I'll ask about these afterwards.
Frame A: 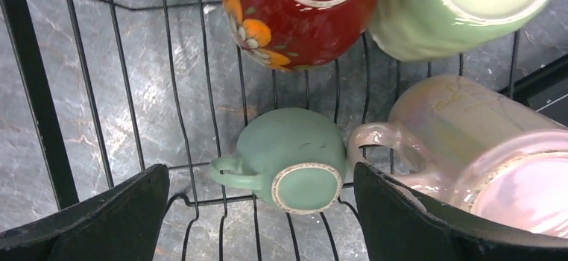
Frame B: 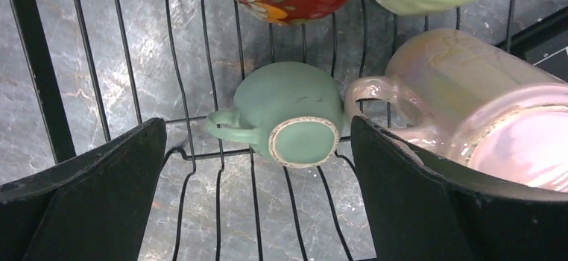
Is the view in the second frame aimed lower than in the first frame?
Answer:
yes
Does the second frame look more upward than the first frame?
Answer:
no
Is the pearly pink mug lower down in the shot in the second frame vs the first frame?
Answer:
no
